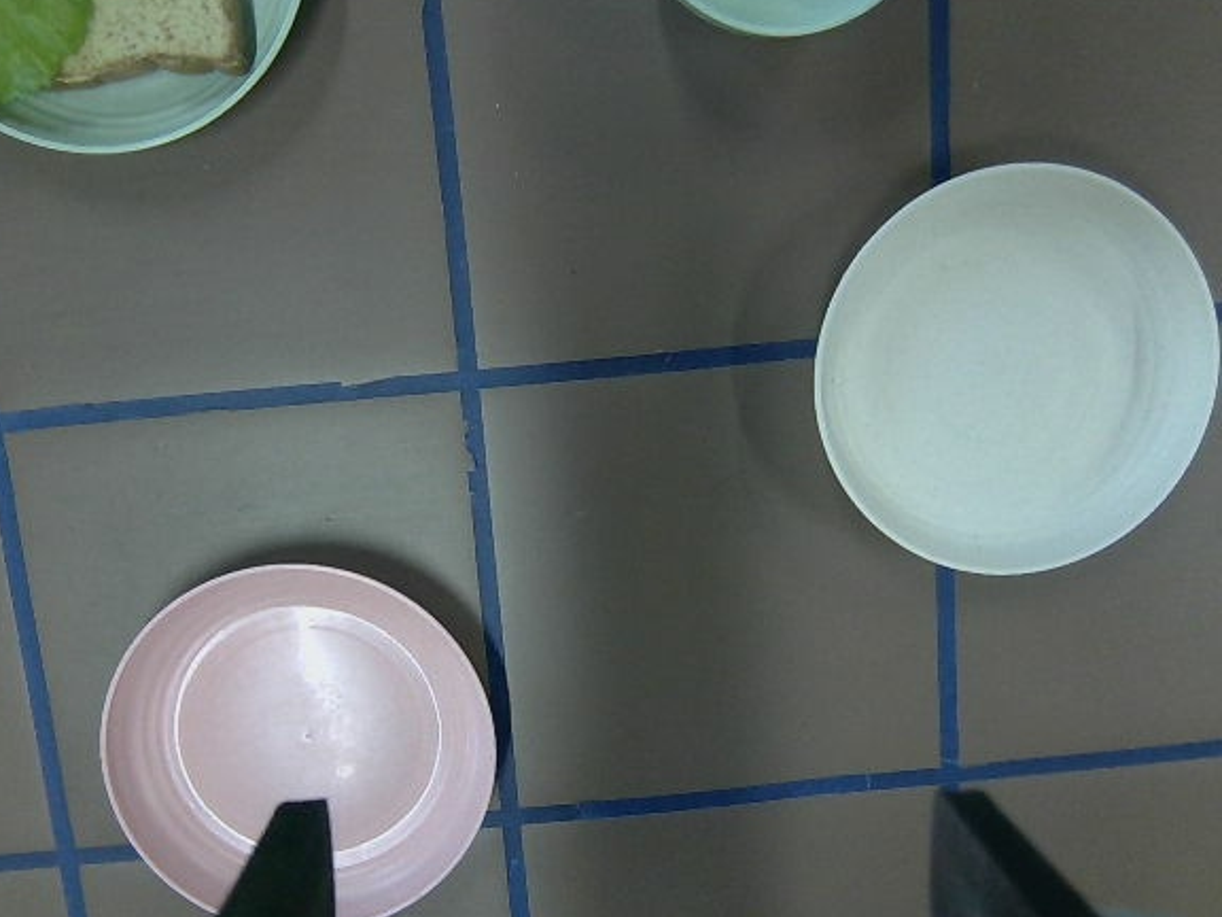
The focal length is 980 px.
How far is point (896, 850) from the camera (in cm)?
55.0
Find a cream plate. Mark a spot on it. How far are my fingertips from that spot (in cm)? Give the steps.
Where the fingertips would meet: at (624, 816), depth ≈ 16.0 cm
Cream plate: at (1017, 368), depth ≈ 50.1 cm
Forward = object depth - fingertip depth = 50.1 - 16.0 = 34.1 cm
Right of the fingertips ≈ 22.6 cm
Down from the fingertips ≈ -10.5 cm
Straight-line distance = √(forward² + right² + down²) = √(34.1² + 22.6² + (-10.5)²) = 42.2 cm
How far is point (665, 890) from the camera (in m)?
0.551
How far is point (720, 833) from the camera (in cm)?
54.6
